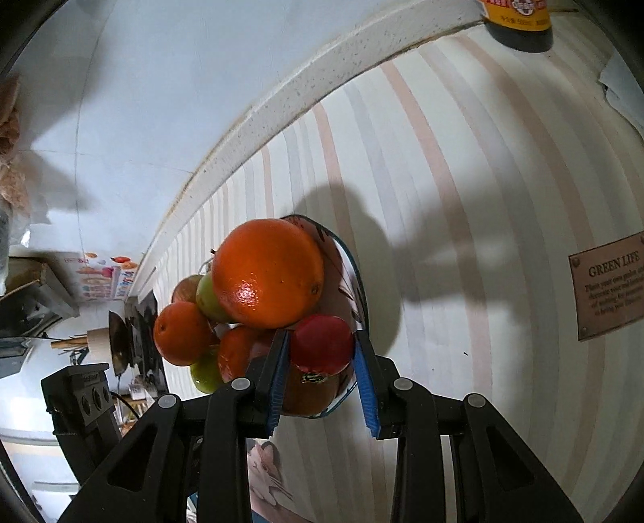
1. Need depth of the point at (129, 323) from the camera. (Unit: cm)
83.0 cm
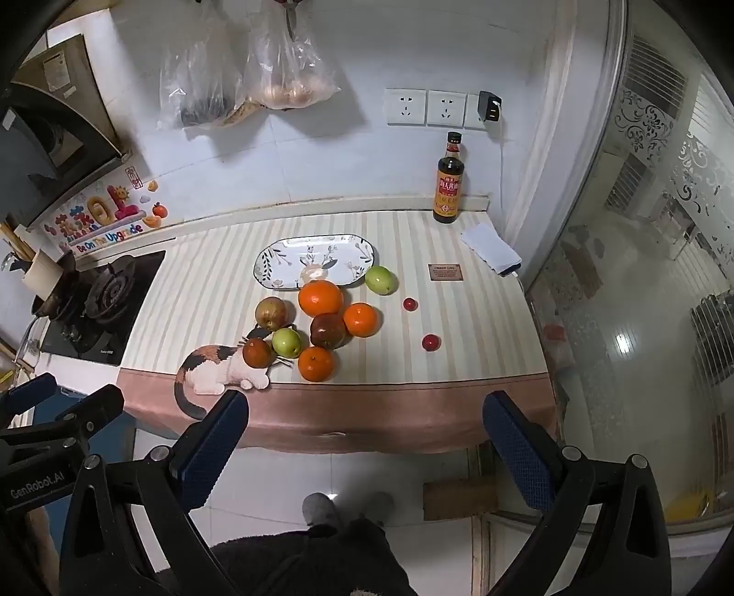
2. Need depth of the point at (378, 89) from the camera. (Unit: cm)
46.2 cm
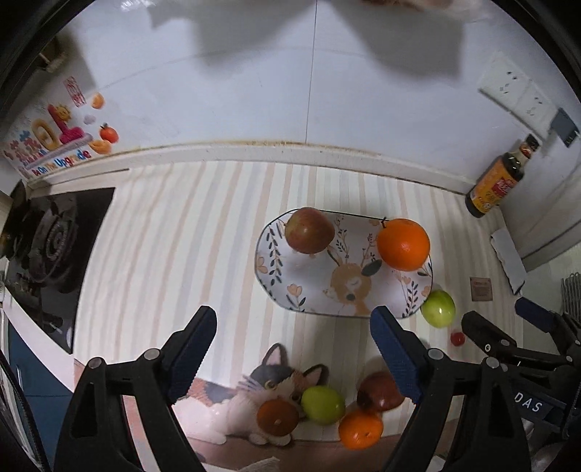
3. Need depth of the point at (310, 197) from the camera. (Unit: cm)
38.6 cm
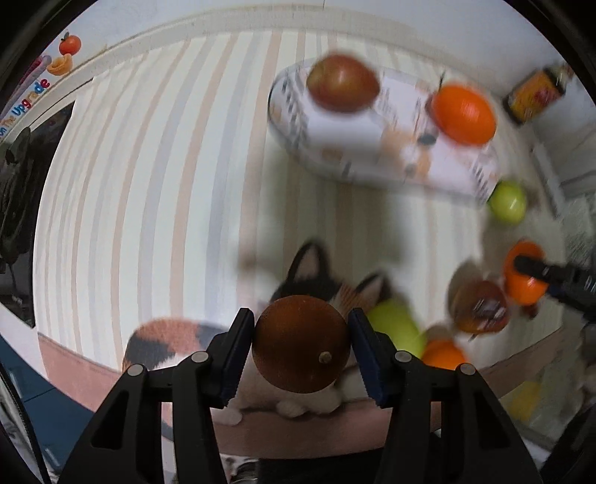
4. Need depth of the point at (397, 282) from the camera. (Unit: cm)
19.9 cm
